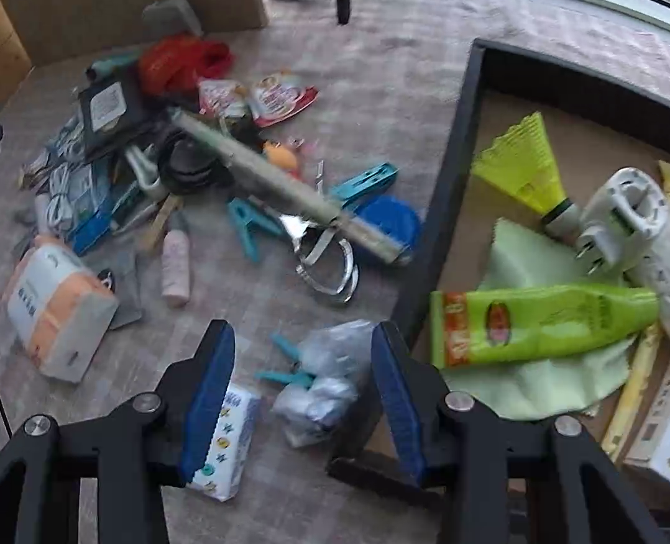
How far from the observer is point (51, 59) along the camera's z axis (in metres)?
0.470

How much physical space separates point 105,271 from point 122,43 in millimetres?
378

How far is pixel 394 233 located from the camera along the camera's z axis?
24.2 cm

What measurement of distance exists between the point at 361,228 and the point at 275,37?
270 millimetres

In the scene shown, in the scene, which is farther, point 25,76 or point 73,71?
point 25,76

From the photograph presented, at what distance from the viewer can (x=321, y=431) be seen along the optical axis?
0.192 m

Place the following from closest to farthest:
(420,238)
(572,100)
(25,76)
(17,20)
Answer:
(420,238) → (572,100) → (17,20) → (25,76)

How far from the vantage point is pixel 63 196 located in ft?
1.003

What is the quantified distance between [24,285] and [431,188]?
1.086ft

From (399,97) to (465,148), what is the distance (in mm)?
97

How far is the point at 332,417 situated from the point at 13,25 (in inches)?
31.93

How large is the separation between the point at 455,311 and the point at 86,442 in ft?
0.631

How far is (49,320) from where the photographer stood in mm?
222

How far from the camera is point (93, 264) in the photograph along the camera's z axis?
0.293m

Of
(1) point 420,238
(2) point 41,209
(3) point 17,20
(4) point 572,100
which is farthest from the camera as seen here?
(3) point 17,20

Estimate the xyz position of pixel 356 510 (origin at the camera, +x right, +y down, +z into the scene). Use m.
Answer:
(0.016, 0.146, 0.200)

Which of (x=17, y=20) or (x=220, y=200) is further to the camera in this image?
(x=17, y=20)

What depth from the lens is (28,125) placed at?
41.3cm

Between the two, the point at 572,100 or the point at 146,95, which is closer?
the point at 572,100

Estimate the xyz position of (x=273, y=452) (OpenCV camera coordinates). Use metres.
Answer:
(-0.036, 0.115, 0.220)

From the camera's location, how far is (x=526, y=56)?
0.774 ft

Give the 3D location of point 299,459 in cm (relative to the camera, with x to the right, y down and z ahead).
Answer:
(-1.9, 11.7, 21.7)

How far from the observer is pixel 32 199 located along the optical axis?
34.7 centimetres
